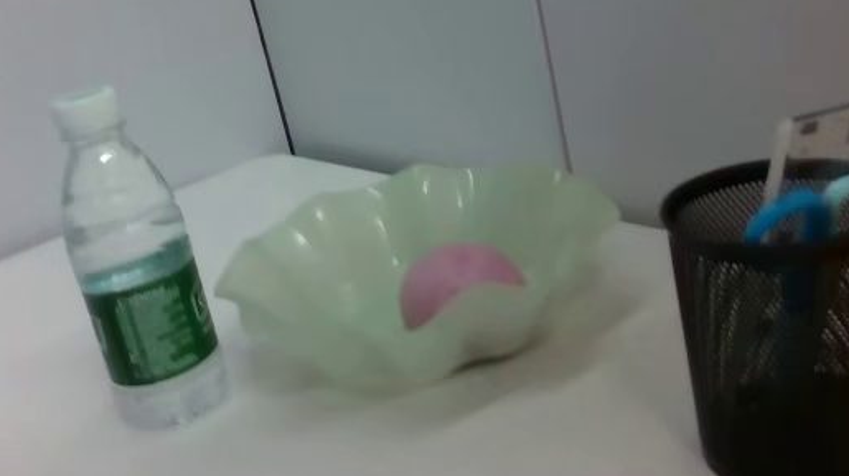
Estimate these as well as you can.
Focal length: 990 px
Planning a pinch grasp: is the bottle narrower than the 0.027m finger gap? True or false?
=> false
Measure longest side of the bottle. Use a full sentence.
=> In real life, the bottle is about 0.176m long.
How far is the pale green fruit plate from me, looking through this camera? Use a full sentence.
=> Measured from the camera, the pale green fruit plate is 0.595m away.
